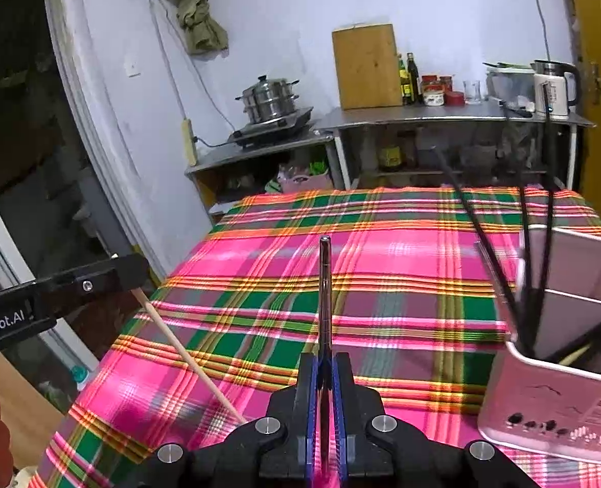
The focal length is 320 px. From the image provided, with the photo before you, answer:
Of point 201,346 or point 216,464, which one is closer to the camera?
point 216,464

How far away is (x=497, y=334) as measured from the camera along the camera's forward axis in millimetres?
258

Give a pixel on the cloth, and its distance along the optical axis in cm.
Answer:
(399, 257), 39.4 cm

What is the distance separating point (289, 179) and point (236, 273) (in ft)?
3.085

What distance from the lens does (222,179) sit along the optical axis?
62.94 inches

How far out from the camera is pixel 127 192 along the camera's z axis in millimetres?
1196

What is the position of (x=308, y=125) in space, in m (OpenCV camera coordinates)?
(0.033, -0.551, 1.396)

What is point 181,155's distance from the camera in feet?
4.598

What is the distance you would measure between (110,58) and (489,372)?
1.532m

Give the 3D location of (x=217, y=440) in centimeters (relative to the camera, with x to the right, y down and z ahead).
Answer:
(-8.1, 18.1, 24.7)

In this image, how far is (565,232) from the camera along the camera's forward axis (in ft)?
0.524

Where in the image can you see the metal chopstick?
(325,294)

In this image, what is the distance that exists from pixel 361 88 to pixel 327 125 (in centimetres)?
39.4

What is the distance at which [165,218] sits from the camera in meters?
1.374

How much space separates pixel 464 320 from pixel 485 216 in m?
0.236

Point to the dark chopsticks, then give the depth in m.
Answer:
(546, 248), 0.135 m

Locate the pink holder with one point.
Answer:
(573, 405)

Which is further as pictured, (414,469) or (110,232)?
(110,232)

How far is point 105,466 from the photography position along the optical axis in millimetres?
231

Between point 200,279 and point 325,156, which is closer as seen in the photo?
point 200,279

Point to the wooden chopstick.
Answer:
(186,354)

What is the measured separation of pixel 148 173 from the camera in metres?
1.253
